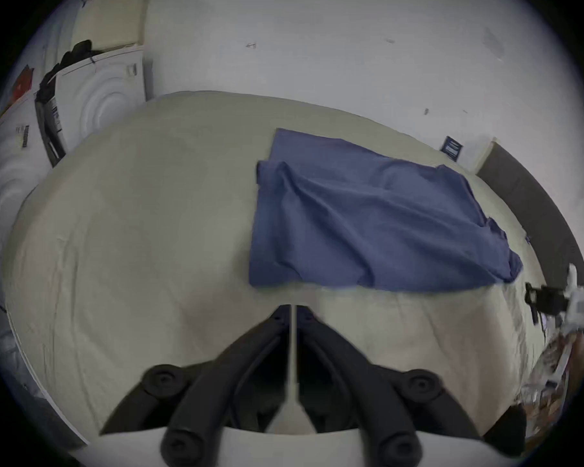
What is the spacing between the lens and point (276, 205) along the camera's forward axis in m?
0.207

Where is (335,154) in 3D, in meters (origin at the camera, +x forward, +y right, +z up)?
(0.315, 0.082, 0.148)

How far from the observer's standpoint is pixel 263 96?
0.717 meters

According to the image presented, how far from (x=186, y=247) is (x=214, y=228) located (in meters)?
0.034

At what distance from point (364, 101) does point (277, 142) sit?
76.7 centimetres

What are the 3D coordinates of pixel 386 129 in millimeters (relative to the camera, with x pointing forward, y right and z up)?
(689, 440, 483)

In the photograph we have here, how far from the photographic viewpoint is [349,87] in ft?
2.248

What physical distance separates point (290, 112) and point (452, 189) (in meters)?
0.528

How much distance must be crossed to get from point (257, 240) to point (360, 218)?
12.8 centimetres

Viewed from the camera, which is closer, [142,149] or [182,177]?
[182,177]

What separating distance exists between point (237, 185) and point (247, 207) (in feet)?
0.132

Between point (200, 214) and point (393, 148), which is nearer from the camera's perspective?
point (200, 214)

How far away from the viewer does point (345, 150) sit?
336 millimetres

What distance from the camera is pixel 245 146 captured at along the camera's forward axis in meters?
0.286

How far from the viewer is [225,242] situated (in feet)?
0.539

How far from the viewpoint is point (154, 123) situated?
0.338 m

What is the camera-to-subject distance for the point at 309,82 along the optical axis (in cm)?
69.0

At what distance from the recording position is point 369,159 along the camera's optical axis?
32.6cm

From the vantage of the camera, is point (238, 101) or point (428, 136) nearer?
point (238, 101)

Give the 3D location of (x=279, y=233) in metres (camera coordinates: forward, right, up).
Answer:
(0.184, -0.012, -0.001)

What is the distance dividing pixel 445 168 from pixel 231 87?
1.006m

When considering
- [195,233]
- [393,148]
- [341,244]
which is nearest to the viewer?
[195,233]

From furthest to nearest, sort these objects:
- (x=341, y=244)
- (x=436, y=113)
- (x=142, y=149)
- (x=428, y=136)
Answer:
(x=428, y=136) > (x=436, y=113) > (x=142, y=149) > (x=341, y=244)
